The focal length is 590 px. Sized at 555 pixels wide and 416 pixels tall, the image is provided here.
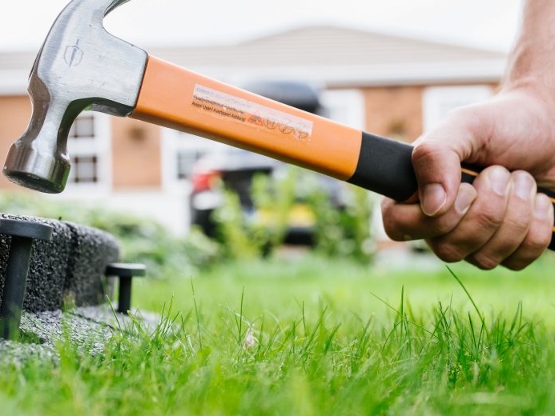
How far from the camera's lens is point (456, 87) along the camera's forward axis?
50.7ft

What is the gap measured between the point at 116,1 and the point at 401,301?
104 centimetres

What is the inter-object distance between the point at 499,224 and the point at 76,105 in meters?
1.19

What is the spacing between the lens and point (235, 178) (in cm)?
748

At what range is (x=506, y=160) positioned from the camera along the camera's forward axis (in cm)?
175

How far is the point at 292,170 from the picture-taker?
22.4ft

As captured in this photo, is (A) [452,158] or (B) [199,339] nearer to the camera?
(B) [199,339]

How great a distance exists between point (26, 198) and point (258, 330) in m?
5.61

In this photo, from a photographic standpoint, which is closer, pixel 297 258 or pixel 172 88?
pixel 172 88

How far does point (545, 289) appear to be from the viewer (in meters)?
4.13

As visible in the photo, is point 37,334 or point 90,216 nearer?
point 37,334

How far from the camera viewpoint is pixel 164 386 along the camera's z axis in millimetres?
962

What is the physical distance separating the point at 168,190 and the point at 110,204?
1.44 metres

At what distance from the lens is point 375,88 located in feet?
50.3

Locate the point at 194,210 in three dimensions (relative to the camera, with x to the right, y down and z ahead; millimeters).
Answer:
(-1070, 25, 7587)

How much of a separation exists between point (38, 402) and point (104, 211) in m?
5.89

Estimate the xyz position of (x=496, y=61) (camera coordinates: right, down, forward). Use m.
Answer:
(5.88, -3.94, 15.75)

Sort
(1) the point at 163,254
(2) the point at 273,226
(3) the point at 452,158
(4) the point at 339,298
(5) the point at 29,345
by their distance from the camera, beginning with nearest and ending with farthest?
(5) the point at 29,345
(3) the point at 452,158
(4) the point at 339,298
(1) the point at 163,254
(2) the point at 273,226

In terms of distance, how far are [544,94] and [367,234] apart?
5183mm

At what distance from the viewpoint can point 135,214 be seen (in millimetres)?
7216

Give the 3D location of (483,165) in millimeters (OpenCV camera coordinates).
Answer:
(617, -129, 1770)

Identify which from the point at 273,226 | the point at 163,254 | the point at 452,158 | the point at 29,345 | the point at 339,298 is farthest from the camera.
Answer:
the point at 273,226

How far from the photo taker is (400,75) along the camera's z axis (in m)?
15.1
